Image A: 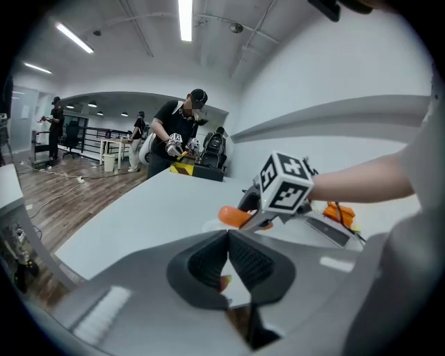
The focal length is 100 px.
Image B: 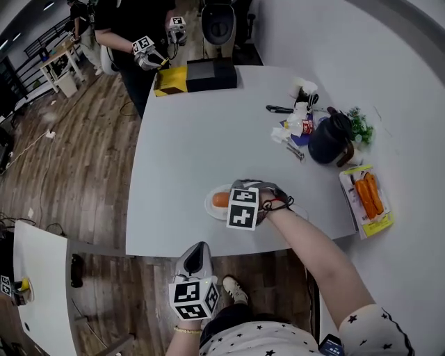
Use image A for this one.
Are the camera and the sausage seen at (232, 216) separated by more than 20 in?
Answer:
no
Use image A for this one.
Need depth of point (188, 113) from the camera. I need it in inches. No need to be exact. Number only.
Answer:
36
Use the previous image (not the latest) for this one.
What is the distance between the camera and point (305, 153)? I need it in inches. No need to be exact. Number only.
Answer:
27
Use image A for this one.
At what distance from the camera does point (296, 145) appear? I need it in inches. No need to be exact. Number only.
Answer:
31
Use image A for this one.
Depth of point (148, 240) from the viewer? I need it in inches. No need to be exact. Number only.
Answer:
7
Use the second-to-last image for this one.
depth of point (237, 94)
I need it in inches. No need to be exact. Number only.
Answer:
91
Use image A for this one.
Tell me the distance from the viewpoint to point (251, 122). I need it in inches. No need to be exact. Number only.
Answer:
57
